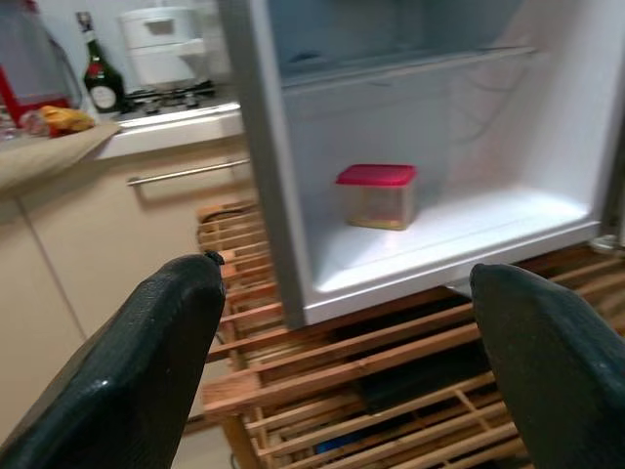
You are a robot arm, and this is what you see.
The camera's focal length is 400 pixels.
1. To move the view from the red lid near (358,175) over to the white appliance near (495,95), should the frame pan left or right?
right
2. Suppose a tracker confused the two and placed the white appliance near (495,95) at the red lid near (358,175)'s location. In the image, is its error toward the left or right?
left
